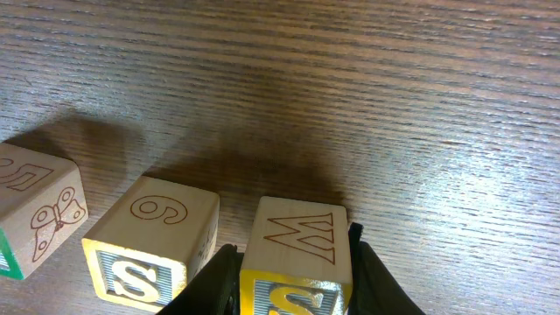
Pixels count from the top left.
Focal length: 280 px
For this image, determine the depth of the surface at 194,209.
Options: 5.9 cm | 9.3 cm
9.3 cm
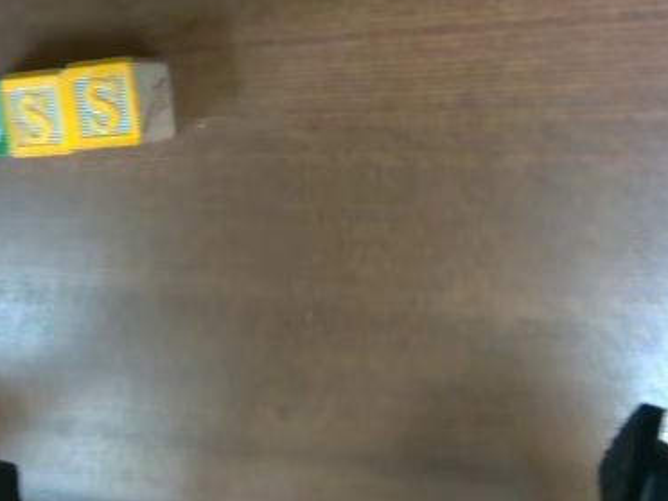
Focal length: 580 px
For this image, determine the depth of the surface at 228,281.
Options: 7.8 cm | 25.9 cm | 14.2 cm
25.9 cm
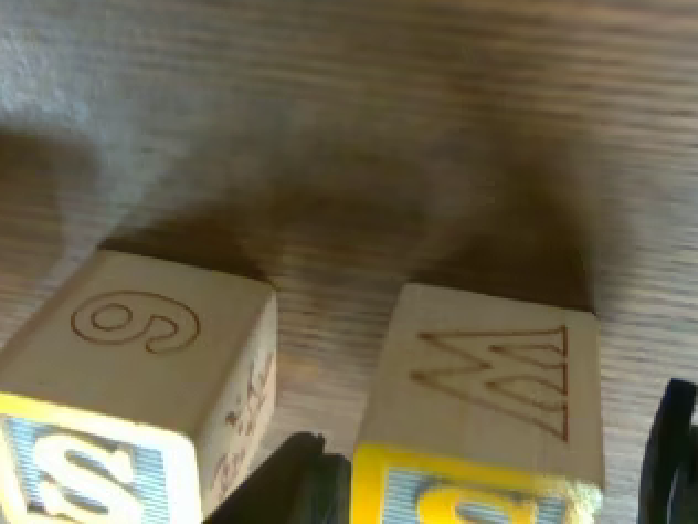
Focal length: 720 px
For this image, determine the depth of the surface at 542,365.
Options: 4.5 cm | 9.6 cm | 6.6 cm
9.6 cm
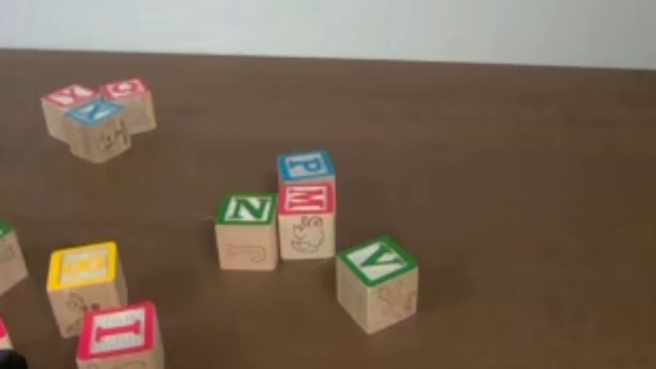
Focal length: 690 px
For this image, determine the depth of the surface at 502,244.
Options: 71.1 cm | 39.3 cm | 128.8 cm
39.3 cm
